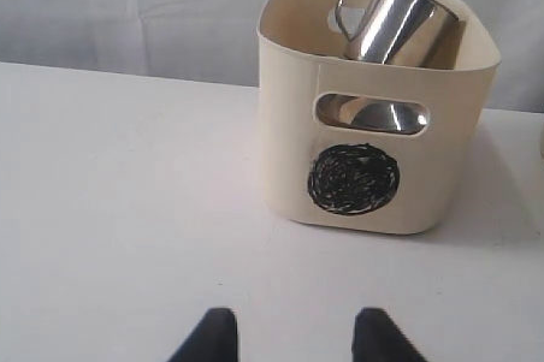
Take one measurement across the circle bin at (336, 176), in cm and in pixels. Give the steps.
True size ≈ 15.7 cm
Edges: (260, 95), (477, 119)
Size in pixels = √((477 - 260)² + (119 - 95)²) = 218 px
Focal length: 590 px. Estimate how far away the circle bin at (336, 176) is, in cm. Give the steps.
Distance = focal length · true size / size in pixels = 590 · 15.7 / 218 = 42.5 cm
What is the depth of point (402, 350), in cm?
9.8
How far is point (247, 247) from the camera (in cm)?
44.5
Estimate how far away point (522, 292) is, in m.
0.427
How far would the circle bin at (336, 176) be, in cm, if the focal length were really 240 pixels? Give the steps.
Distance = focal length · true size / size in pixels = 240 · 15.7 / 218 = 17.3 cm
